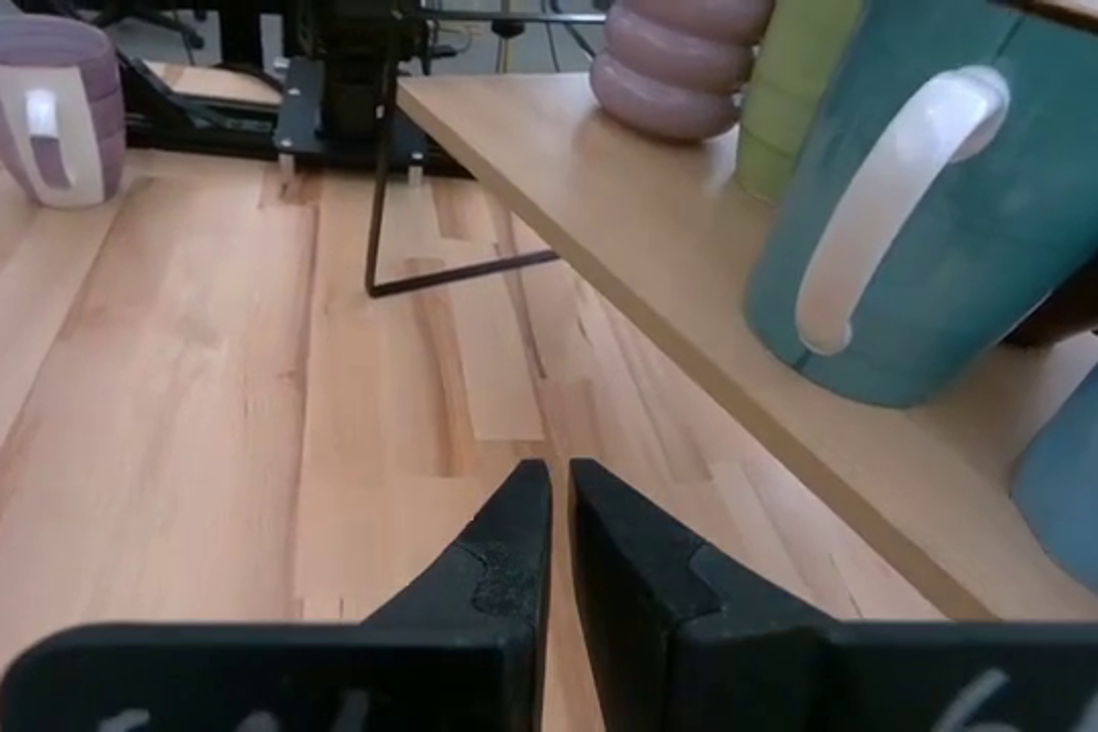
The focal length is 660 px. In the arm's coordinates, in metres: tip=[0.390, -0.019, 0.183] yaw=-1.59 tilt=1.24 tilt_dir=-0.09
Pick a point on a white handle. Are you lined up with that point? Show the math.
White handle: pixel (942, 129)
Spot straight below the gripper: below the image
Error right in the image ≈ 0.080 m
Error up in the image ≈ 0.074 m
Image right, in the arm's axes = (cos(yaw), sin(yaw)) = (cos(-1.59), sin(-1.59)) = (-0.019, -1.000)
Image up, in the arm's axes = (-sin(yaw), cos(yaw)) = (1.000, -0.019)
Move = error right · image right + error up · image up = 0.080 · (-0.019, -1.000) + 0.074 · (1.000, -0.019) = (0.072, -0.081) m
Target = tip + move = (0.390, -0.019) + (0.072, -0.081) = (0.462, -0.100) m
Distance to move = √(0.072² + (-0.081)²) = 0.108 m
Lined up (within 0.02 m)? 0.108 ≥ 0.02, so no
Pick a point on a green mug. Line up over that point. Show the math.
Green mug: pixel (794, 39)
Spot straight below the gripper: below the image
Error right in the image ≈ 0.111 m
Error up in the image ≈ 0.233 m
Image right, in the arm's axes = (cos(yaw), sin(yaw)) = (cos(-1.59), sin(-1.59)) = (-0.019, -1.000)
Image up, in the arm's axes = (-sin(yaw), cos(yaw)) = (1.000, -0.019)
Move = error right · image right + error up · image up = 0.111 · (-0.019, -1.000) + 0.233 · (1.000, -0.019) = (0.231, -0.115) m
Target = tip + move = (0.390, -0.019) + (0.231, -0.115) = (0.621, -0.134) m
Distance to move = √(0.231² + (-0.115)²) = 0.258 m
Lined up before moving (within 0.02 m)? 0.258 ≥ 0.02, so no
